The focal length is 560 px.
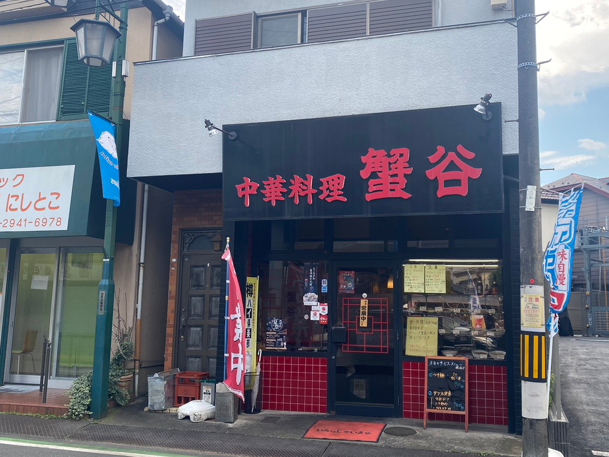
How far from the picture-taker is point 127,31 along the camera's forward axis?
32.4ft

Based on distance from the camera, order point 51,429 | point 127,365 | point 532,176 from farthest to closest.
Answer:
1. point 127,365
2. point 51,429
3. point 532,176

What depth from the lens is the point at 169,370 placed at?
9.47 m

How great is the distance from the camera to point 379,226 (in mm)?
8668

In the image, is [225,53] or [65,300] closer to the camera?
[225,53]

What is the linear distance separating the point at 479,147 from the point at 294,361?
422cm

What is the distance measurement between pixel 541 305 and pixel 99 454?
17.4 ft

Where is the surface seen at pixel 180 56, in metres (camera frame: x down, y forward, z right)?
(-3.46, 11.35, -2.49)

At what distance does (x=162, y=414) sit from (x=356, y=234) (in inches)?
158

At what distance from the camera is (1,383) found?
10201 millimetres

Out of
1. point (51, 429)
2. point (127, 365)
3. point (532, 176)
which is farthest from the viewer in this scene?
point (127, 365)

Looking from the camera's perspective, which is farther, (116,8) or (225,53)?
(116,8)

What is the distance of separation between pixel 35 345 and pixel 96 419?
2.85 meters

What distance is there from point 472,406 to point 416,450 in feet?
4.83

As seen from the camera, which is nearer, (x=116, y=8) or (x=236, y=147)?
(x=236, y=147)

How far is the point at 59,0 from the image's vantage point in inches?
327

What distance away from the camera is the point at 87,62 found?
8.65m

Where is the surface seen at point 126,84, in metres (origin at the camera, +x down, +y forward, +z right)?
(-2.62, 10.31, -3.24)

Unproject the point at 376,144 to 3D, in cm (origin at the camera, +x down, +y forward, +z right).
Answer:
(-114, 762, 98)

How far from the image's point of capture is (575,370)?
450 inches

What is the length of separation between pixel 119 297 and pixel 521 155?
22.6 ft

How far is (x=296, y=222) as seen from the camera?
912cm

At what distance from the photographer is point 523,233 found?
6119 mm
